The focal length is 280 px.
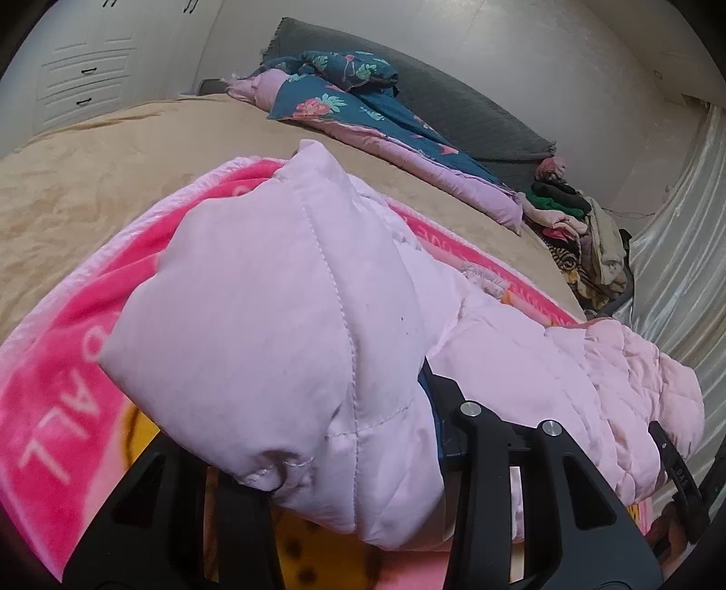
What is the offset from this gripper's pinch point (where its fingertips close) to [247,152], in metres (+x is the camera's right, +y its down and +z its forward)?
(-0.289, -0.377, 0.469)

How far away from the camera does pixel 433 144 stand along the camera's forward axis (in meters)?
1.12

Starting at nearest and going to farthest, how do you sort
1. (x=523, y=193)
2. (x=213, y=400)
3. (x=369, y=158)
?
(x=213, y=400) < (x=369, y=158) < (x=523, y=193)

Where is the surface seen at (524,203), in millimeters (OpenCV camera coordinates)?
(1127, -595, 1645)

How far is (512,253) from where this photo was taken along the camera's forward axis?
869mm

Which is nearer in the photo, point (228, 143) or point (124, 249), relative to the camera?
point (124, 249)

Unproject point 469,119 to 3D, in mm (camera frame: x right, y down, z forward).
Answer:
(723, -1144, 1535)

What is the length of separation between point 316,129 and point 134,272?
102.7cm

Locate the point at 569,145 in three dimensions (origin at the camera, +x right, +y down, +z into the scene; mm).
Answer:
(1675, -1165, 1577)

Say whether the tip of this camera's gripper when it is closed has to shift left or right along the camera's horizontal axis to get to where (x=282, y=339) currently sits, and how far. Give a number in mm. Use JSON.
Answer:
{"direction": "left", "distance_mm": 18}

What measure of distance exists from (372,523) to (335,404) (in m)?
0.04

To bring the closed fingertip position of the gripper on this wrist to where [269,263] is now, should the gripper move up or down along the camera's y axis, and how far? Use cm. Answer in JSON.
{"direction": "up", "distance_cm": 4.1}

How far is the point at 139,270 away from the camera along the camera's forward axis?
208mm

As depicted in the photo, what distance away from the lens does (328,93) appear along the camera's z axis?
0.98 meters

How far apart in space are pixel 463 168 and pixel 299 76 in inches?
35.22

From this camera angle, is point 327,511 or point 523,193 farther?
point 523,193

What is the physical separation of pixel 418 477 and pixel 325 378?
4.3cm

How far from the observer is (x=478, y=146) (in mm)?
1599

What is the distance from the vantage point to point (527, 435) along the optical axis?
70mm

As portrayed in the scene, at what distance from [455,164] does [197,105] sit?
113.8cm

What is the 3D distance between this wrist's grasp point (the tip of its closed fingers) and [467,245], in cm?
58.9

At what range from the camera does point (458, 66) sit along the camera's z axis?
1460 mm

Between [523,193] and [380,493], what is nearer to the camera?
[380,493]

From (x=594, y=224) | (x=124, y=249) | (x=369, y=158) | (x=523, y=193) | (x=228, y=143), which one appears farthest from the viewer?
(x=523, y=193)

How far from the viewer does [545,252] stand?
115.4 centimetres

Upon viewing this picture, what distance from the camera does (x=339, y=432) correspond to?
64 millimetres
